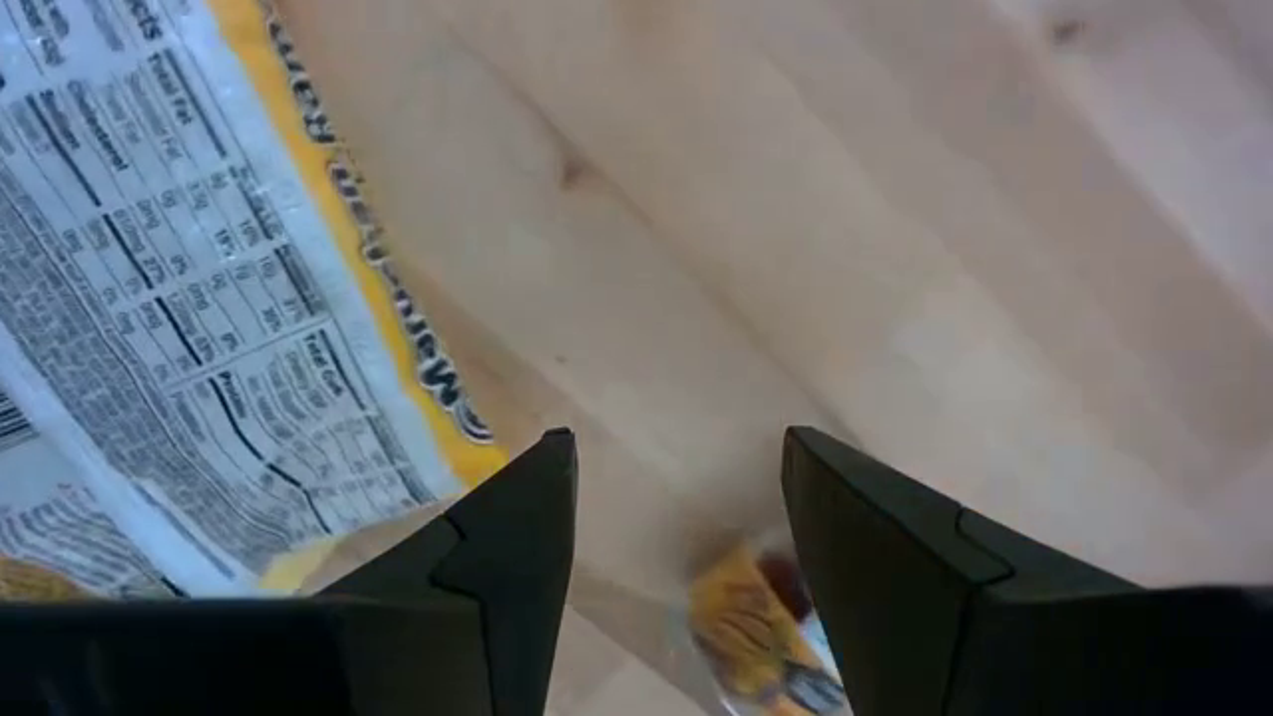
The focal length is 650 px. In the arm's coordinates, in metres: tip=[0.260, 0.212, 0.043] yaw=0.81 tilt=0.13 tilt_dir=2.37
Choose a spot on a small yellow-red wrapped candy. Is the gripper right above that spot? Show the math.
Small yellow-red wrapped candy: at (756, 617)
Where the gripper would land: (675, 376)
Offset right in the picture ≈ 0.017 m
Offset up in the picture ≈ -0.049 m
Picture right, in the arm's axes = (cos(yaw), sin(yaw)) = (cos(0.81), sin(0.81)) = (0.689, 0.724)
Picture up, in the arm's axes = (-sin(yaw), cos(yaw)) = (-0.724, 0.689)
Move = offset right × picture right + offset up × picture up = 0.017 × (0.689, 0.724) + (-0.049) × (-0.724, 0.689) = (0.047, -0.021) m
Target = tip + move = (0.260, 0.212) + (0.047, -0.021) = (0.307, 0.191) m
Distance to move = √(0.047² + (-0.021)²) = 0.051 m
Lined up (within 0.02 m)? 0.051 ≥ 0.02, so no
